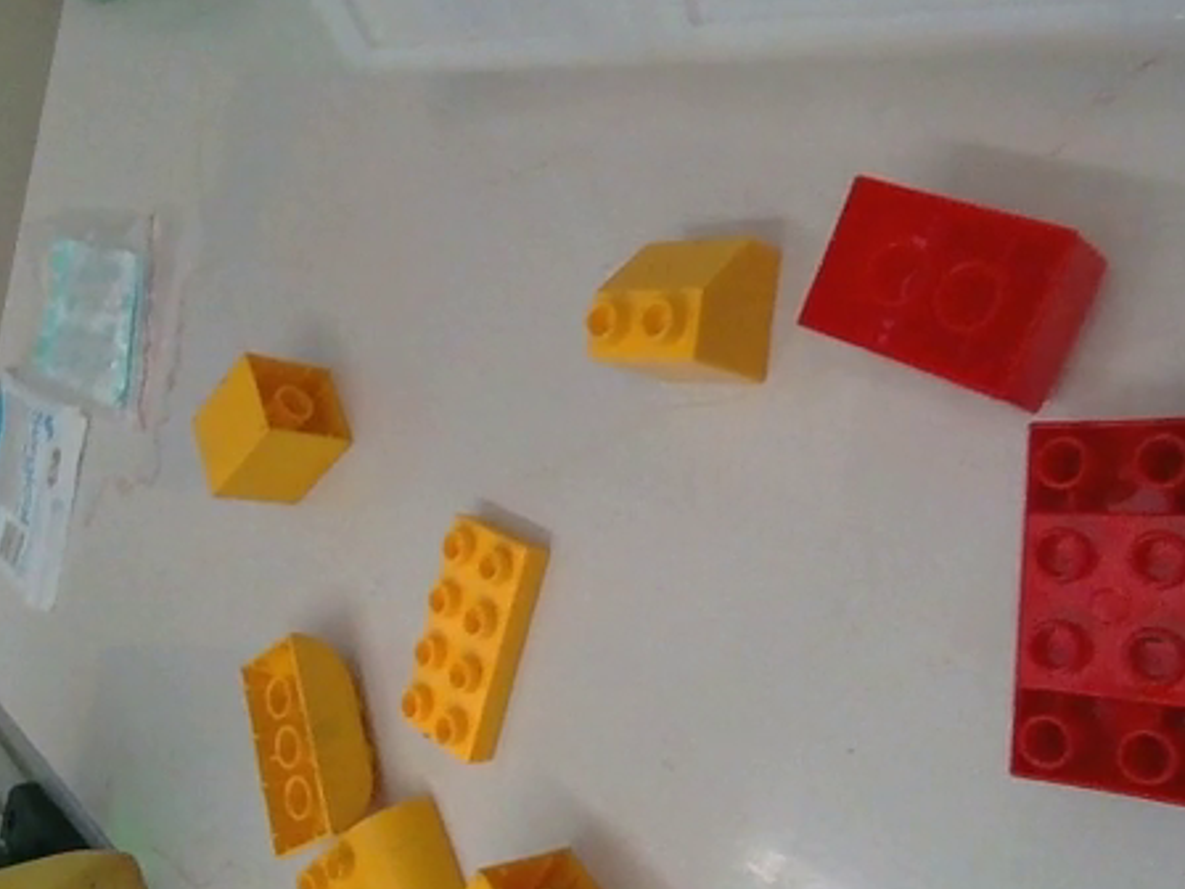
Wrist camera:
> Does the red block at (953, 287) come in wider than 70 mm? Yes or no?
No
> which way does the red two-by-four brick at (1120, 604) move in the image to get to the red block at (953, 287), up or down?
Up
